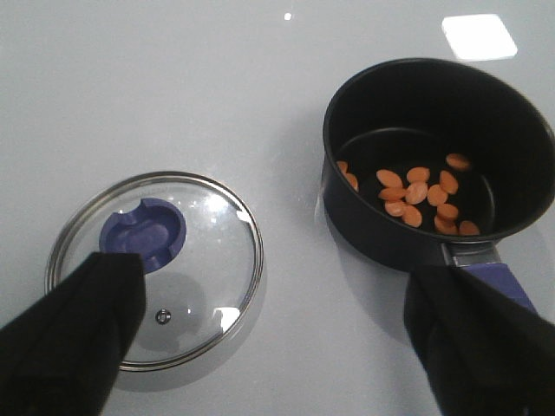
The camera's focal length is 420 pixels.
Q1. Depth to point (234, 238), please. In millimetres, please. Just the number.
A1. 371

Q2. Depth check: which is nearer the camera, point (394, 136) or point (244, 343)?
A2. point (244, 343)

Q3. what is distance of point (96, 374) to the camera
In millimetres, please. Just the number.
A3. 76

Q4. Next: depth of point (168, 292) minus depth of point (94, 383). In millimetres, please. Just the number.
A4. 271

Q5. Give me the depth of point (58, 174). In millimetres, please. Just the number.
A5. 406

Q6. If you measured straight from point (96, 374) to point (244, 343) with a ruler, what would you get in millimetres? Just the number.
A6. 264

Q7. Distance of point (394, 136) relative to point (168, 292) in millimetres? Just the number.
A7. 259

